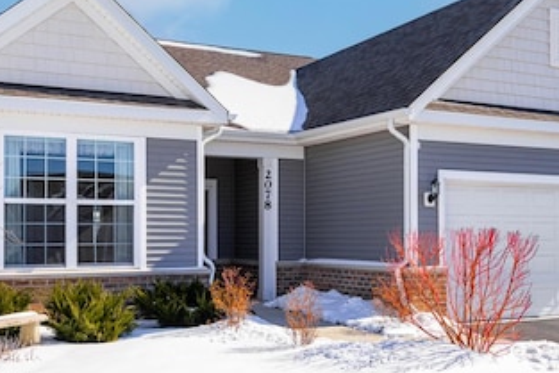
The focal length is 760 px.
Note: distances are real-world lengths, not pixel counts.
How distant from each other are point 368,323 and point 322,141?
4.53 meters

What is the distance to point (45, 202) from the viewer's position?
37.4 feet

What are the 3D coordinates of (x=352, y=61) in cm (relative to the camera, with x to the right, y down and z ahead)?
(165, -280, 1692)

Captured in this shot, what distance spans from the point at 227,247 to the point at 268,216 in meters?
2.15

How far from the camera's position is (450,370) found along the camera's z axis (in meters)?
7.65

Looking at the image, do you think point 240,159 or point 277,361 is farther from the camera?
point 240,159

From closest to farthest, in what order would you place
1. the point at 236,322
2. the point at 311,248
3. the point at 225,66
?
the point at 236,322 < the point at 311,248 < the point at 225,66

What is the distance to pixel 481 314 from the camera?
29.1 feet

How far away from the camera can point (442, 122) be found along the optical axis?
1217cm

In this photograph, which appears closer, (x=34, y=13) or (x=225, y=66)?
(x=34, y=13)

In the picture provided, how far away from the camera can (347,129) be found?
13362 millimetres

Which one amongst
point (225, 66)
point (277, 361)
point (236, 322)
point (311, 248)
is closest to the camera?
point (277, 361)

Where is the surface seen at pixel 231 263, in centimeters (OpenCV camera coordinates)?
(-103, 166, 1632)

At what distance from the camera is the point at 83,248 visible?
11.6 metres

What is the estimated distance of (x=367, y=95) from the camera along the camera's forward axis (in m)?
14.0

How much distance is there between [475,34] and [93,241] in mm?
7299

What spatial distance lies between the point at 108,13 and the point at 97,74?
96cm

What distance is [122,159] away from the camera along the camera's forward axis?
39.0 feet

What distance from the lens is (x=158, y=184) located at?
12.0 metres

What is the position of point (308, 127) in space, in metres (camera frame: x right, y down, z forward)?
(0.56, -1.14, 14.63)

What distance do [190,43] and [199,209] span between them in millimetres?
7820

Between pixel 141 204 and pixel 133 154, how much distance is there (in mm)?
797

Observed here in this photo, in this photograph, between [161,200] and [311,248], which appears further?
[311,248]
